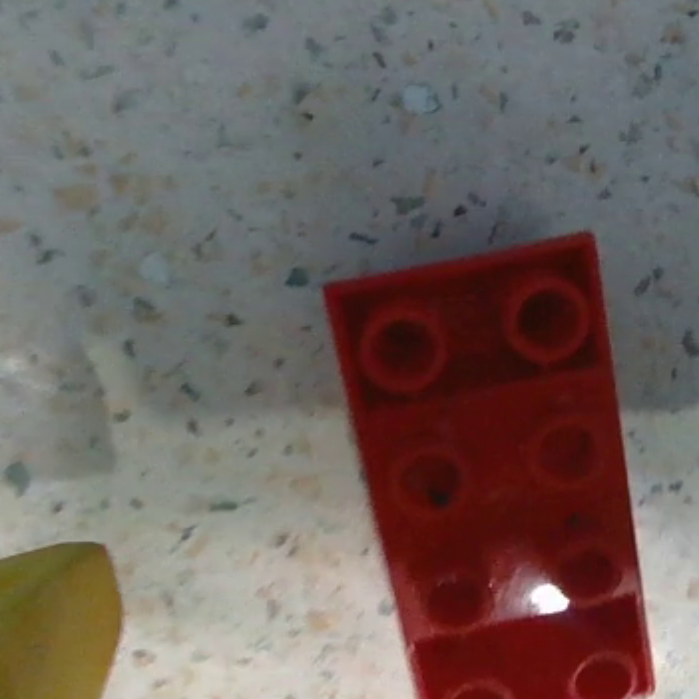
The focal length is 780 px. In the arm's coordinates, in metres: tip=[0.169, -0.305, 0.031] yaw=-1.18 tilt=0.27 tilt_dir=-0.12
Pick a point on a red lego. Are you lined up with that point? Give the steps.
Red lego: pixel (496, 506)
Spot straight below the gripper: (446, 587)
Offset right in the image ≈ 0.006 m
Offset up in the image ≈ 0.009 m
Image right, in the arm's axes = (cos(yaw), sin(yaw)) = (cos(-1.18), sin(-1.18)) = (0.381, -0.925)
Image up, in the arm's axes = (-sin(yaw), cos(yaw)) = (0.925, 0.381)
Move = offset right × image right + offset up × image up = 0.006 × (0.381, -0.925) + 0.009 × (0.925, 0.381) = (0.011, -0.002) m
Target = tip + move = (0.169, -0.305) + (0.011, -0.002) = (0.180, -0.307) m
Length of the move = √(0.011² + (-0.002)²) = 0.011 m
Lined up (within 0.02 m)? 0.011 < 0.02, so yes
